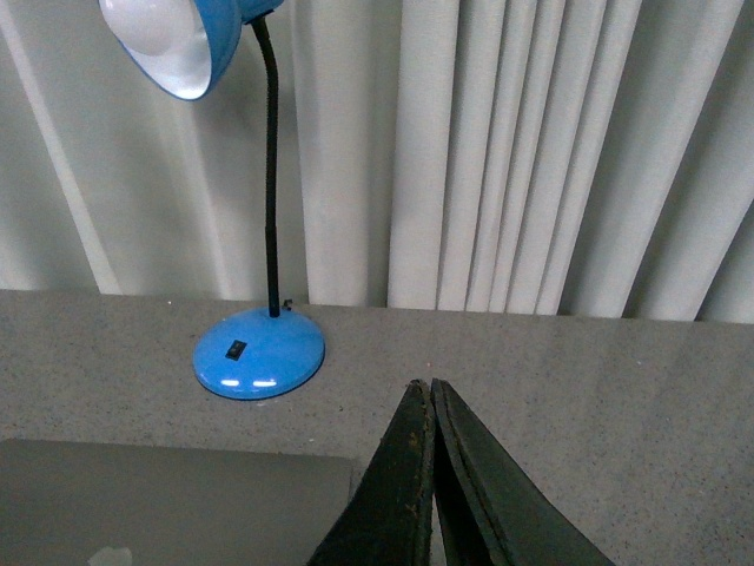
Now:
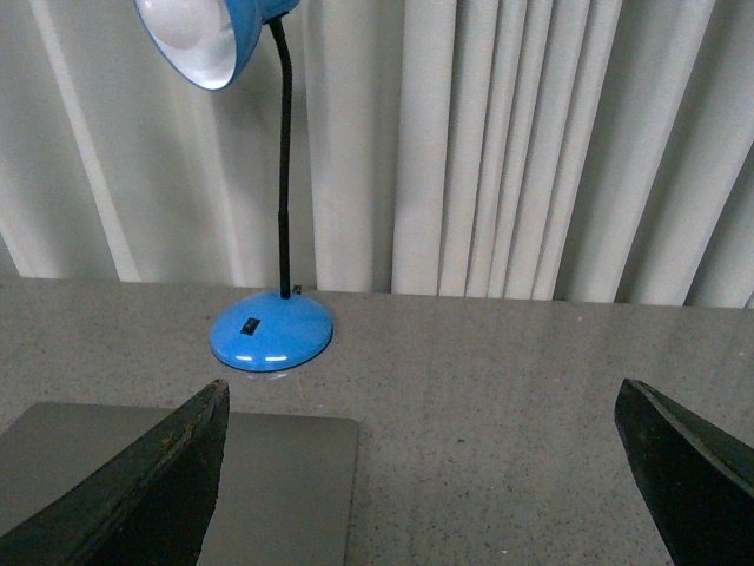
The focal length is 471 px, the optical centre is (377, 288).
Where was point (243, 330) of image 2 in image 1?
[228, 355]
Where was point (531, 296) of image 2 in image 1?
[535, 311]
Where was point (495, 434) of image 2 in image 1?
hidden
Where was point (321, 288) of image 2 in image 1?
[313, 301]
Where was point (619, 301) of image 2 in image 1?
[627, 316]
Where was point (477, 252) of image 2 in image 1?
[479, 266]
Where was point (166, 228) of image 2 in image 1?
[148, 237]
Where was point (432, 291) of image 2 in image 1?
[431, 305]
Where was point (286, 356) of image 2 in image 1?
[275, 381]
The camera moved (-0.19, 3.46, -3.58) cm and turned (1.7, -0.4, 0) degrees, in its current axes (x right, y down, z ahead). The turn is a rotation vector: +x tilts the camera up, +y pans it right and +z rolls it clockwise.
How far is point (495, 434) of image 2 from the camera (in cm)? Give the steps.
Match in image 1: hidden, so can't triangulate
Depth by eye ≈ 42.4 cm
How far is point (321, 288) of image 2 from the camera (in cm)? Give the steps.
Match in image 1: (313, 301)
Lens distortion: small
Without the rotation = (313, 301) rotated by (-1.7, 0.4, 0) degrees = (316, 315)
Disparity in y = 315 − 288 = 27 px
Pixels from centre = 315 − 288 = 27 px
Depth = (focal length × move down − pixels from centre × move ahead) ÷ disparity = (471 × 3.46 − 27 × (-3.58)) ÷ 27 = (1629.66 − (-96.66)) ÷ 27 = 1726.32 ÷ 27 = 63.9 cm
